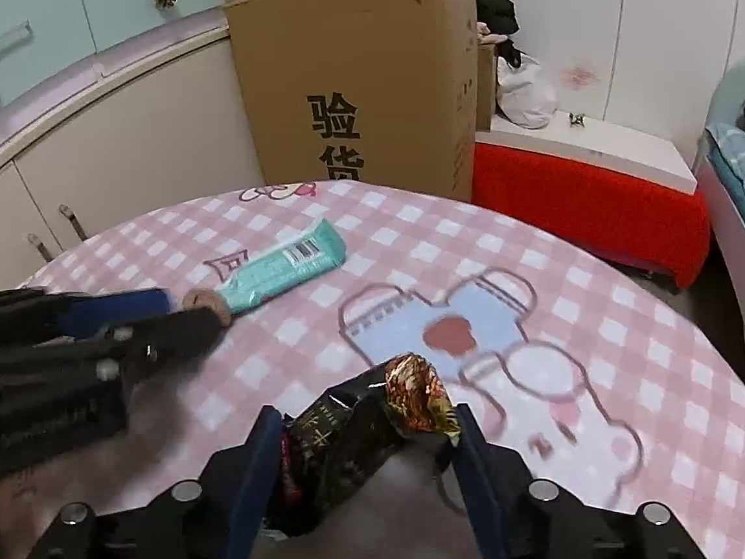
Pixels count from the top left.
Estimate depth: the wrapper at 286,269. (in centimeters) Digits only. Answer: 18.6
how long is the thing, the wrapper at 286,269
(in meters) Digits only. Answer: 0.066
